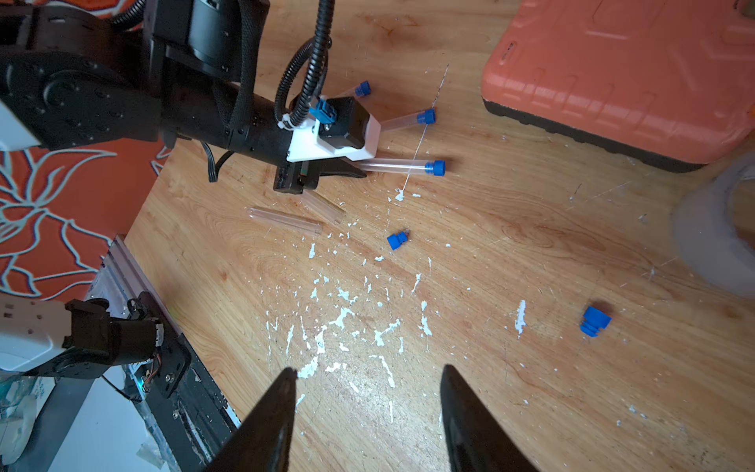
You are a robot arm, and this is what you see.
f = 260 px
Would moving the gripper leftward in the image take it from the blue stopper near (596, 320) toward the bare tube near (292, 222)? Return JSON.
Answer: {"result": "yes"}
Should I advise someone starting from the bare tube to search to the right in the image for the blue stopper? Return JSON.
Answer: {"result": "yes"}
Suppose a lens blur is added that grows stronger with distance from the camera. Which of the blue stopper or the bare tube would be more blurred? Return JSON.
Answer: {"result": "the bare tube"}
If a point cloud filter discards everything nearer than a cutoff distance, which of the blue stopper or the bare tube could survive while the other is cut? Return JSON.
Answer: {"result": "the bare tube"}
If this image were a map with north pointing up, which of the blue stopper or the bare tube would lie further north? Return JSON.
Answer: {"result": "the bare tube"}
